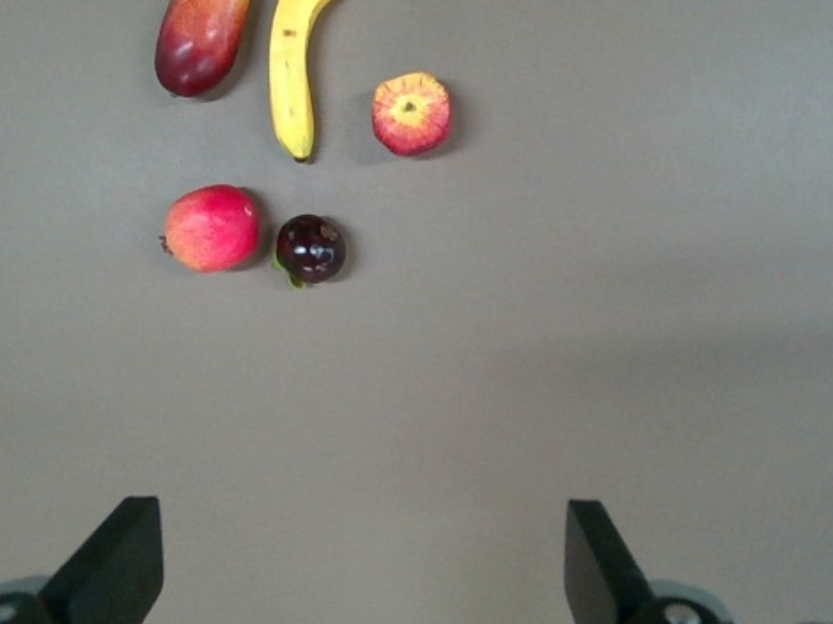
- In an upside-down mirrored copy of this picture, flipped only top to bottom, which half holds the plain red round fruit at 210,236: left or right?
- left
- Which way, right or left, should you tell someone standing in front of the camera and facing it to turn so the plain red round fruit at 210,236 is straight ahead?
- right
